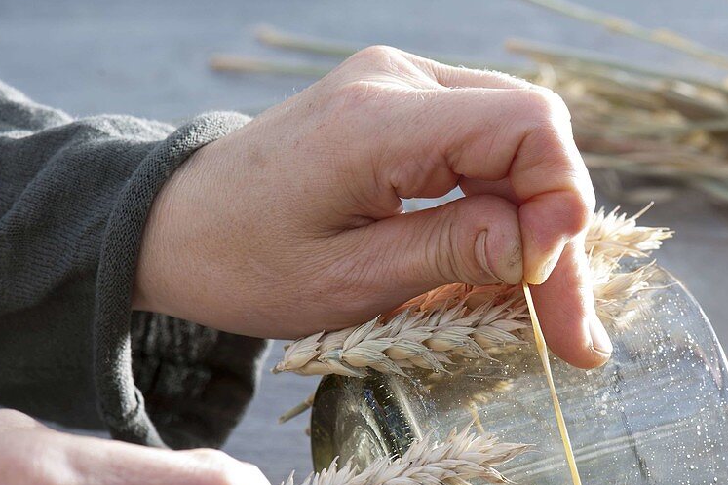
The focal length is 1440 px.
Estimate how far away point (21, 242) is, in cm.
35.1
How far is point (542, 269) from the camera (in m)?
0.31
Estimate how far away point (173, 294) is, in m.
0.35
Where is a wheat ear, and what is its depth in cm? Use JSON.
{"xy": [387, 484], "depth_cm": 29.3}
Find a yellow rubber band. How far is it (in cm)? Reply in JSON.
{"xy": [568, 452], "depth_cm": 30.6}
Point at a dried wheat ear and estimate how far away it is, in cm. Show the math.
Location: (476, 313)
Opposite edges: (277, 370), (669, 236)
Span in pixels = √((669 - 277)² + (370 - 236)²) = 414 px
Actual span ≈ 9.2 cm
Depth = focal length · actual span / span in pixels = 1440 · 9.2 / 414 = 32.0 cm
